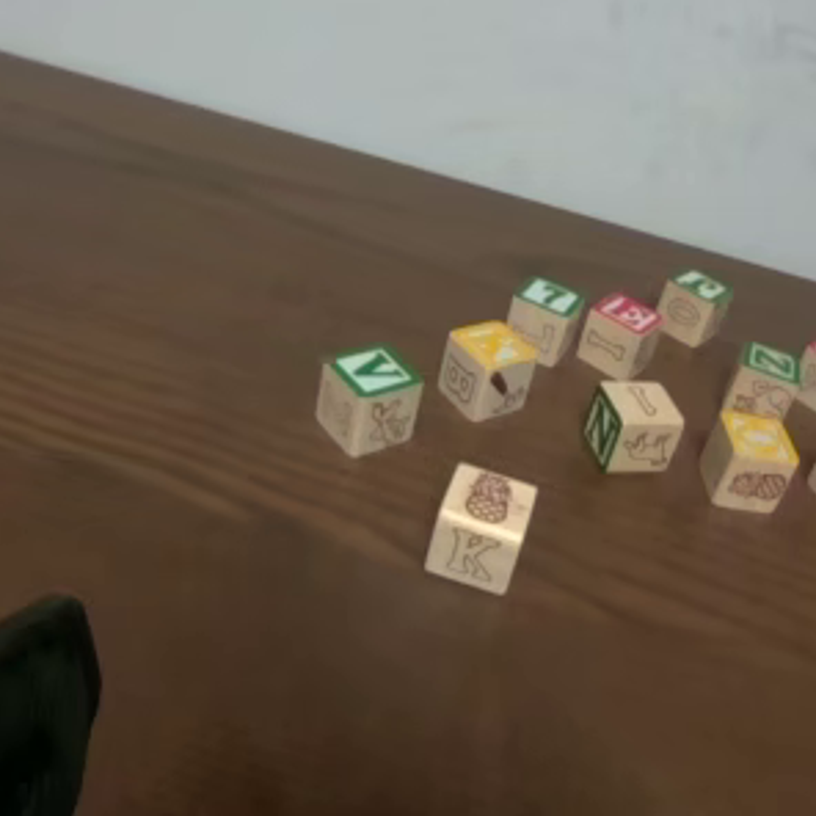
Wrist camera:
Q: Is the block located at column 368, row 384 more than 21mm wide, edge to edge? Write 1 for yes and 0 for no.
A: 1
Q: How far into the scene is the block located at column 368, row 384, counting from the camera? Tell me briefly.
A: Around 352mm.
